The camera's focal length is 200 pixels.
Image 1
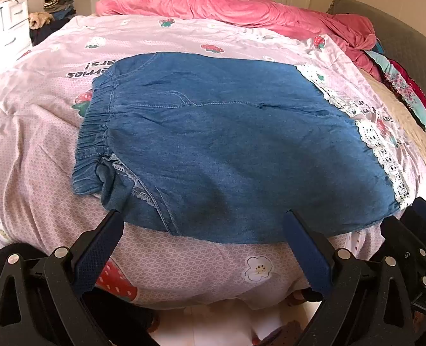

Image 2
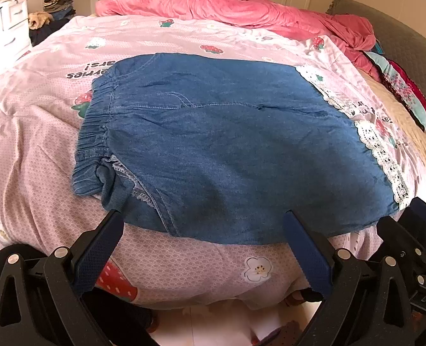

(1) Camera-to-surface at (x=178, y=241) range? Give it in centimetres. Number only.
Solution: 16.2
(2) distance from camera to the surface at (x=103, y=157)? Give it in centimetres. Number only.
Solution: 16.1
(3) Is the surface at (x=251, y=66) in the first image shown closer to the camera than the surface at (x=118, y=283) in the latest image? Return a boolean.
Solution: False
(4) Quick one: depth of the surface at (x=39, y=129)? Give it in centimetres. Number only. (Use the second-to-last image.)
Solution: 17.6
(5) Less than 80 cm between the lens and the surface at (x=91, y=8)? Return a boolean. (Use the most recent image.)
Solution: False
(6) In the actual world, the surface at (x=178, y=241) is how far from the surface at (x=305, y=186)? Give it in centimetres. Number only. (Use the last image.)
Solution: 14.3
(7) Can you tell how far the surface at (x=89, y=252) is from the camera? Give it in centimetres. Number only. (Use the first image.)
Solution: 6.6
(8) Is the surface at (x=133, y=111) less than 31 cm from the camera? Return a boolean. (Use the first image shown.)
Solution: True
